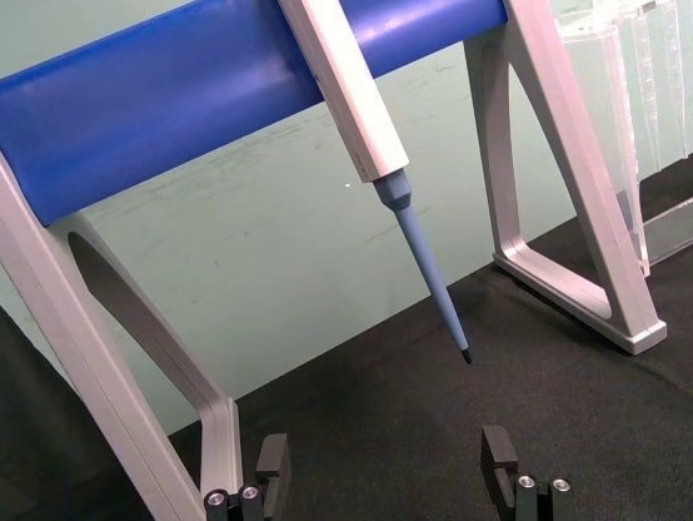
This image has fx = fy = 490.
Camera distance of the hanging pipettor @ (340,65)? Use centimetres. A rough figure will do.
around 22 centimetres
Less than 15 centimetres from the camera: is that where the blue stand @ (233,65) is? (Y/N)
N
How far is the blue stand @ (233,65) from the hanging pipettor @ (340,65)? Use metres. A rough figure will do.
around 0.06 metres
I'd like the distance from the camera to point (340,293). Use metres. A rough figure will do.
around 0.76 metres
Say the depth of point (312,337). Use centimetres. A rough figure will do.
around 77 centimetres
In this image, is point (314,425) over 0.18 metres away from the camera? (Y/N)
Y
